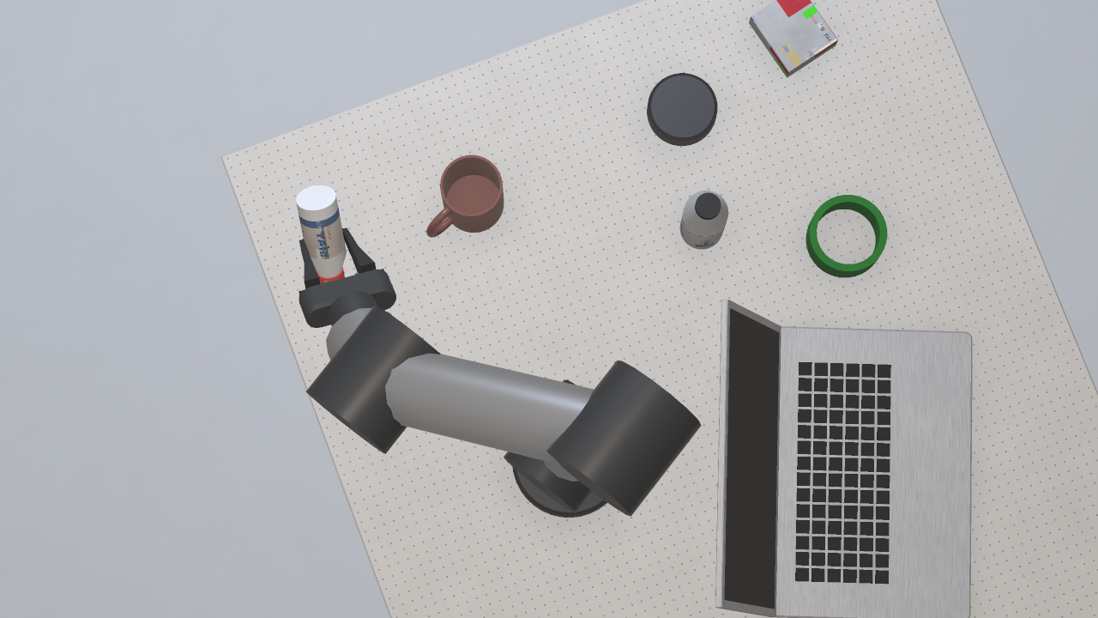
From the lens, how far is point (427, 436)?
342.2 cm

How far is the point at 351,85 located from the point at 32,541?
845mm

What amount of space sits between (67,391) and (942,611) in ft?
5.032

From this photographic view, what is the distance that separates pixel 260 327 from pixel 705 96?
3.656 ft

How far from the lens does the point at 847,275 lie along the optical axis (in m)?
3.437

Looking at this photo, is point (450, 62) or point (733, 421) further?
point (450, 62)

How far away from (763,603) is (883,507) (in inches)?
7.74

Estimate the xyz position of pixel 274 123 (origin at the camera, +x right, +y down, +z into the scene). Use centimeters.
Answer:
(-42.1, -28.5, 437.0)

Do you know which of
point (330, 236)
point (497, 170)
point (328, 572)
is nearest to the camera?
point (330, 236)

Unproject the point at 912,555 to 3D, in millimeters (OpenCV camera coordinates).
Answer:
(433, 294, 3388)

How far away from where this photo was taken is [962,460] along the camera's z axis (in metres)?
3.405

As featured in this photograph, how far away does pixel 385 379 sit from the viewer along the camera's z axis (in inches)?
112.96

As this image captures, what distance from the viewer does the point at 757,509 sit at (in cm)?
331.8

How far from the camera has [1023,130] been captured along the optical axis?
14.327 feet

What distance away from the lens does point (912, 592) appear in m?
3.382

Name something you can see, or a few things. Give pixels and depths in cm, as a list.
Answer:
- can (682,109): 344.6 cm
- box (793,33): 346.4 cm

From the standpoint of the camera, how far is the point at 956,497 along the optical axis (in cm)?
339.9

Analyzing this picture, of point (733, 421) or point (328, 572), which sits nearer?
point (733, 421)
